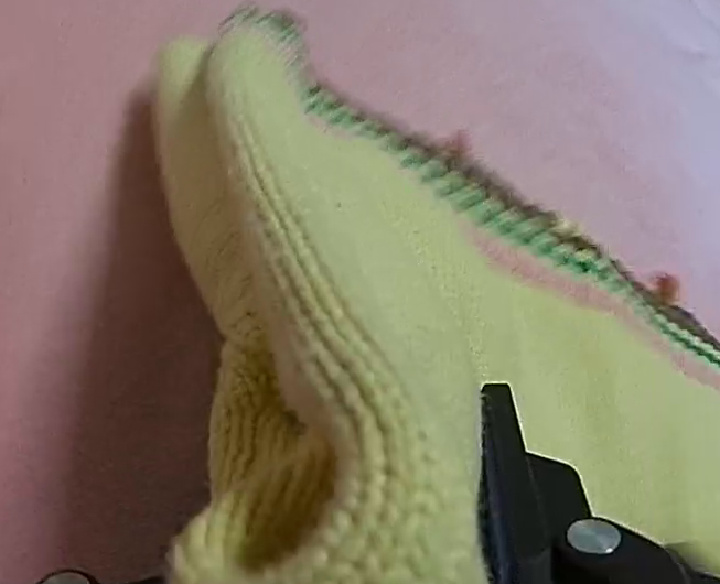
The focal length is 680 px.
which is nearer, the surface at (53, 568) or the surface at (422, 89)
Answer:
surface at (53, 568)
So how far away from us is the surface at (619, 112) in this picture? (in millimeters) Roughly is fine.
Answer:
368
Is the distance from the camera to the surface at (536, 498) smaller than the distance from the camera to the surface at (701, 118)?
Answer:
yes
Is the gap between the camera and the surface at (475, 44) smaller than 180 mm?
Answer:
no
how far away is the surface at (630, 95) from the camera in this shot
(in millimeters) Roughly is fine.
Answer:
398
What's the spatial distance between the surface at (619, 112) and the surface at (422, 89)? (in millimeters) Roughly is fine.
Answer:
165
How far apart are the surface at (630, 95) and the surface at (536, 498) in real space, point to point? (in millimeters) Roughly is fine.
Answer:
379
